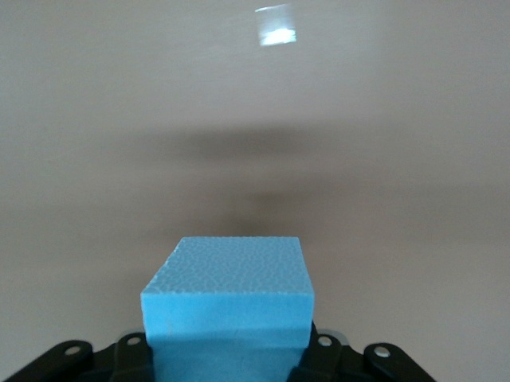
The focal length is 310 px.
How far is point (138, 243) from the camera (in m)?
0.314
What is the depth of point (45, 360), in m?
0.102
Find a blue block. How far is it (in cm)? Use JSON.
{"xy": [227, 305], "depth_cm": 10.8}
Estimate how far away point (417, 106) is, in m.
0.269
